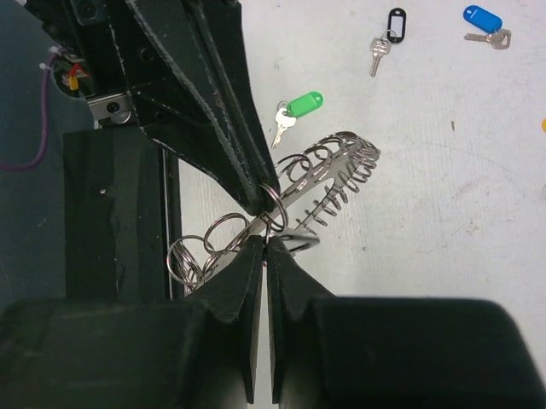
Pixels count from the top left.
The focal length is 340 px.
From where this photo was taken, how far away is the surface at x=180, y=18 in millimeters?
116
the depth at the surface at x=194, y=219 in millimeters?
427
What's the depth to the surface at x=341, y=229 in millimeters?
406
which one is more distant the surface at x=179, y=66 or the surface at x=421, y=219
surface at x=421, y=219
The surface at x=366, y=76: less than 990 millimetres from camera? Reply YES or NO.
YES.
How far is the surface at x=224, y=14 from me, looking through this camera in millimeters?
124
